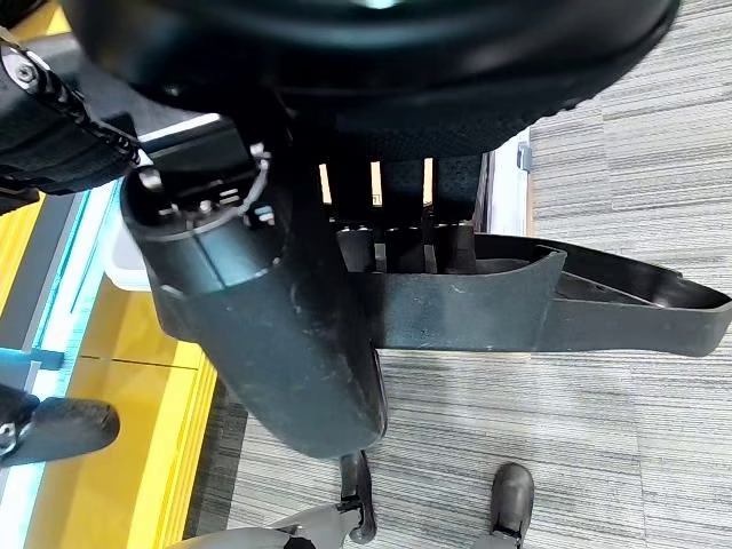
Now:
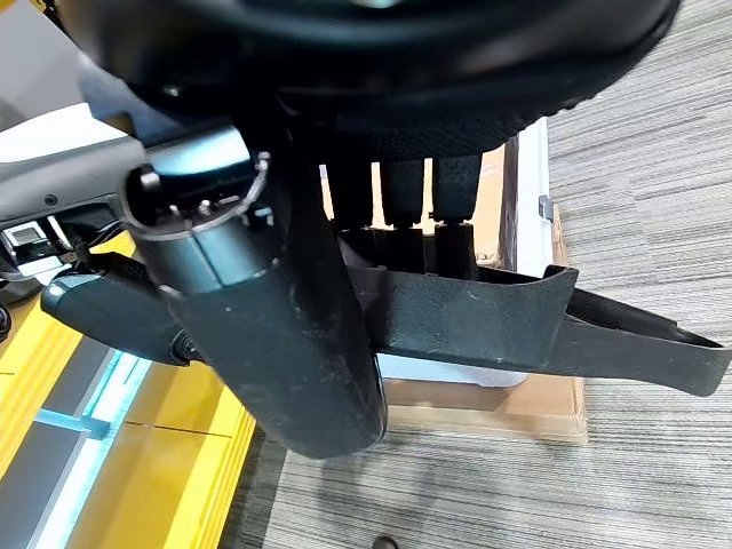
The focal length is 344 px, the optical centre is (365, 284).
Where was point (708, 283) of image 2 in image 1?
[657, 212]
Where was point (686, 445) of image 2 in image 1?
[613, 360]
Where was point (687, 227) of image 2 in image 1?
[649, 152]
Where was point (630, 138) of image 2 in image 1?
hidden
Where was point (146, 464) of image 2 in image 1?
[111, 397]
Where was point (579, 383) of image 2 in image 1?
hidden
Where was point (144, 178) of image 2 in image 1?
on the gripper
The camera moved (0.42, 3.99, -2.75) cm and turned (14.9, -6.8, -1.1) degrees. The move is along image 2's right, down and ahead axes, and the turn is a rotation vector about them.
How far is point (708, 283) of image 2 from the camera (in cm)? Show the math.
Match in image 1: (657, 212)
Lens distortion: small
Corrected for the turn = (657, 212) rotated by (-14.9, 6.8, 1.1) degrees = (729, 306)
Shift in y = 306 - 283 = 23 px
Pixels from centre = 306 - 284 = 22 px
Depth = (focal length * move down - pixels from centre * move ahead) / shift = (344 * 3.99 - 22 * (-2.75)) / 23 = (1372.56 - (-60.5)) / 23 = 1433.06 / 23 = 62.3 cm
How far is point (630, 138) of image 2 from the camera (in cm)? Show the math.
Match in image 1: hidden, so can't triangulate
Depth by eye ~ 87.8 cm
